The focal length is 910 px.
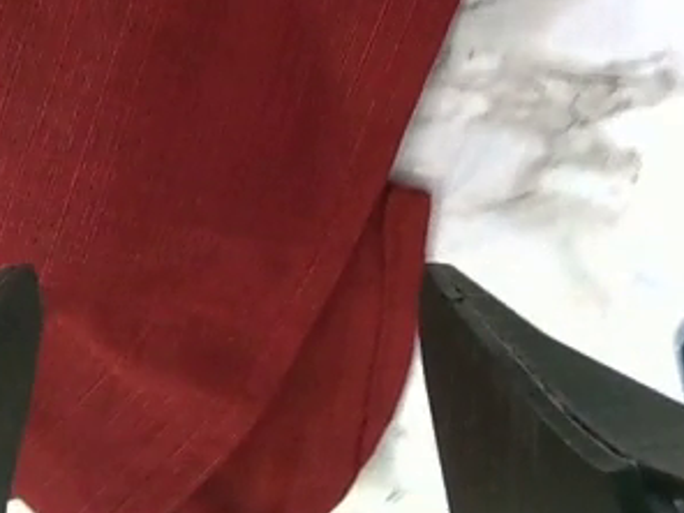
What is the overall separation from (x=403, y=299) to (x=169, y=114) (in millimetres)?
73

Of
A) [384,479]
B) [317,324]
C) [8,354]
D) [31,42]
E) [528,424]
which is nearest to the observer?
[528,424]

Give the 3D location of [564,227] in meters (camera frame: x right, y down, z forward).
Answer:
(0.048, -0.007, 0.204)

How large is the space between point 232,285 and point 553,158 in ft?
0.247

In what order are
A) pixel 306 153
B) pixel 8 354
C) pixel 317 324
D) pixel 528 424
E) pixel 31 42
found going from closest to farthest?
1. pixel 528 424
2. pixel 8 354
3. pixel 31 42
4. pixel 306 153
5. pixel 317 324

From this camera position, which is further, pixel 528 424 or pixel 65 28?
pixel 65 28

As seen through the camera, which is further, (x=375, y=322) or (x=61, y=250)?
(x=375, y=322)

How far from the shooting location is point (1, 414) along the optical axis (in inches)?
4.96

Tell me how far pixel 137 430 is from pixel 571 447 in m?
0.155

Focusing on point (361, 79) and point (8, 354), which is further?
point (361, 79)

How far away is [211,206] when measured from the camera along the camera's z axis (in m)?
0.196

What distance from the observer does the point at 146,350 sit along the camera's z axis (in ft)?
0.684

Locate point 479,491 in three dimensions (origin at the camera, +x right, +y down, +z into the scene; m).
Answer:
(0.016, 0.028, 0.116)

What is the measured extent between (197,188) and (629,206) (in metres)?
0.092

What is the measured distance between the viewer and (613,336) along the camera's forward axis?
21.5cm

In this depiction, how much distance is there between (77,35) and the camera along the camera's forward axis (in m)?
0.181

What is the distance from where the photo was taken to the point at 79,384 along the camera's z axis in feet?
0.698

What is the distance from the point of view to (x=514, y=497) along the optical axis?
0.100 m

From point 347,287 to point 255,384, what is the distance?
0.032 metres

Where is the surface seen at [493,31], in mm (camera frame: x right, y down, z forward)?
(31, -47, 187)

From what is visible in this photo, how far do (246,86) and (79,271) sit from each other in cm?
5.4

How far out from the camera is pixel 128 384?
0.212m

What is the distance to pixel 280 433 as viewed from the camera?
22.9cm
